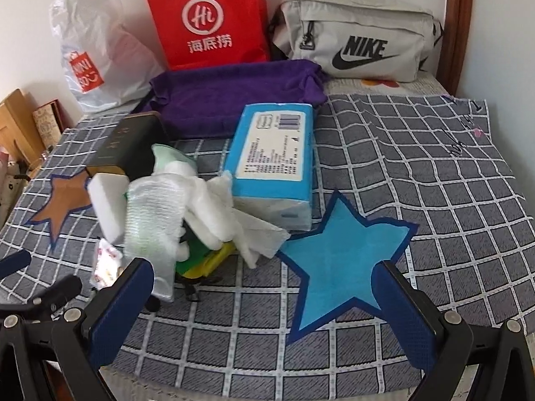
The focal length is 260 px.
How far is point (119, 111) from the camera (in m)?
0.506
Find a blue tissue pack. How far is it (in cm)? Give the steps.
Pixel: (269, 158)
Endpoints: (225, 165), (312, 167)
Apparent span = sqrt((312 - 225)^2 + (167 - 165)^2) = 87 px
True span: about 8.8 cm
Distance = focal length * true span / apparent span = 260 * 8.8 / 87 = 26.3 cm
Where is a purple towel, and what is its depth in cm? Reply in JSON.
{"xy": [198, 104], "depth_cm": 45.9}
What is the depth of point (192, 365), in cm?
17.9
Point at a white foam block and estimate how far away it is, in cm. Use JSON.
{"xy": [108, 188], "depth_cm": 24.6}
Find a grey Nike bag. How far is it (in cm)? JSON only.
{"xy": [351, 36], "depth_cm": 41.4}
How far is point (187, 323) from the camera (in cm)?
21.0
